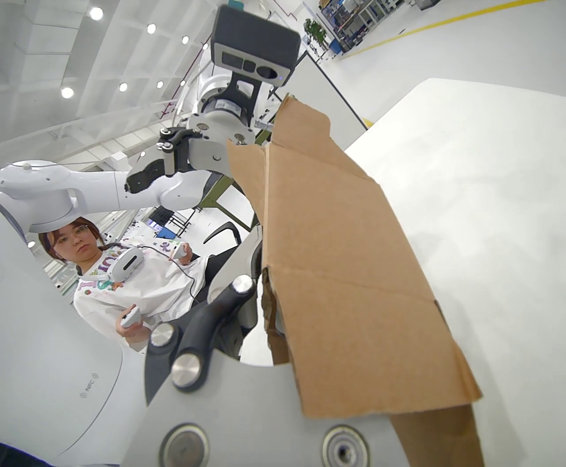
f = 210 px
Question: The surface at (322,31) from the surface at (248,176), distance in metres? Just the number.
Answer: 5.10

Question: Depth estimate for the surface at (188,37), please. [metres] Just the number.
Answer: 5.06

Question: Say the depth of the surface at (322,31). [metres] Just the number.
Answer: 3.76

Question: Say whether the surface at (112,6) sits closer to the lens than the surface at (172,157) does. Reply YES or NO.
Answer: NO.

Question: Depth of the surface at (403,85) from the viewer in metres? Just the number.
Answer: 1.61

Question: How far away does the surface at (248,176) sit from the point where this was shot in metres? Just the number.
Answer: 0.13

